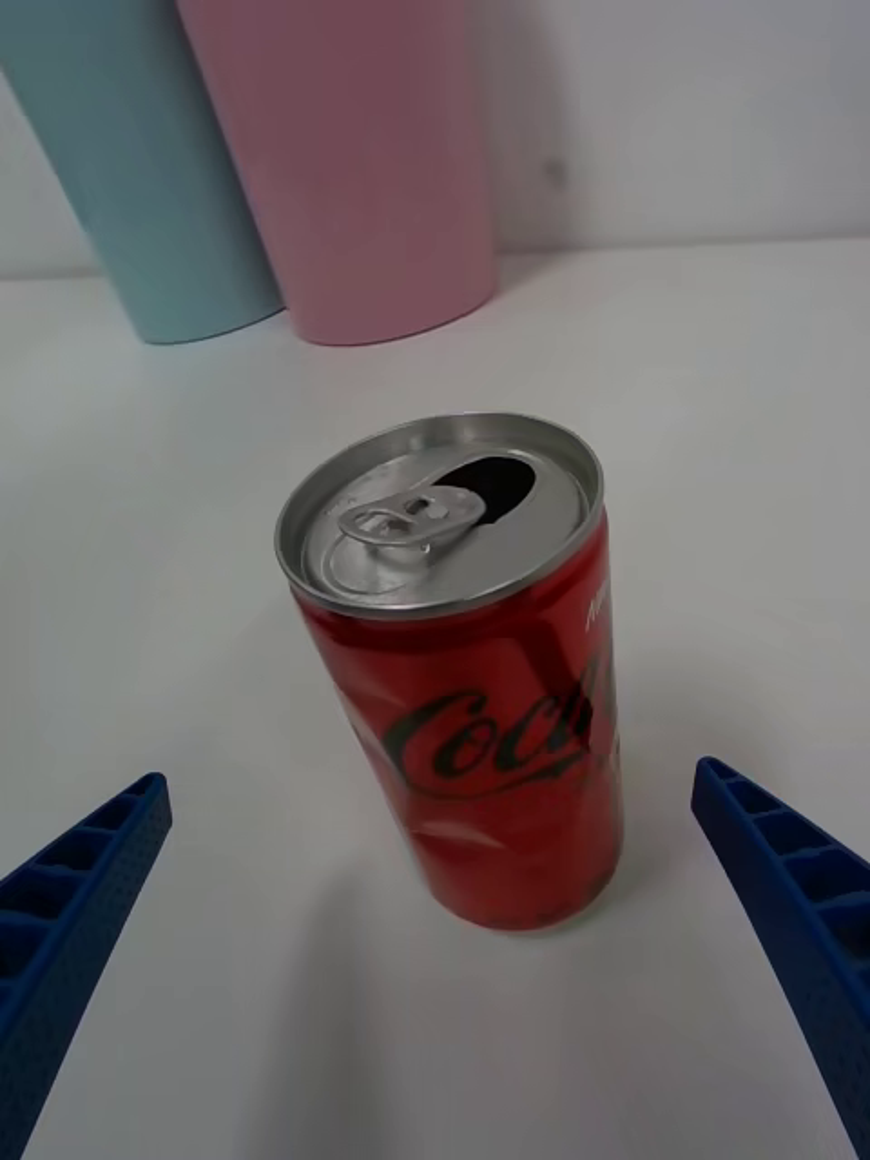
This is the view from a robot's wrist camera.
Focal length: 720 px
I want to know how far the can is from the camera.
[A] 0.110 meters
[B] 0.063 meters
[A]
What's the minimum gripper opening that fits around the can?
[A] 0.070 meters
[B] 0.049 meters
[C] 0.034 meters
[B]
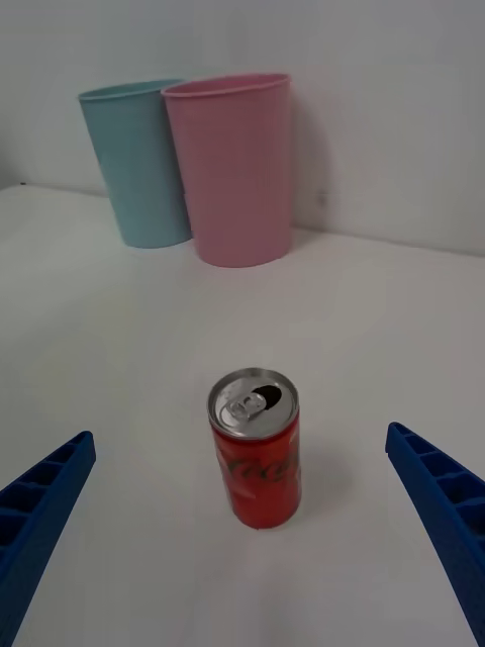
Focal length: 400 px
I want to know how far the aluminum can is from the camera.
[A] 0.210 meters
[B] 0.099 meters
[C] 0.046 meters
[A]
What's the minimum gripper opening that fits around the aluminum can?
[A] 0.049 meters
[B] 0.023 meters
[A]
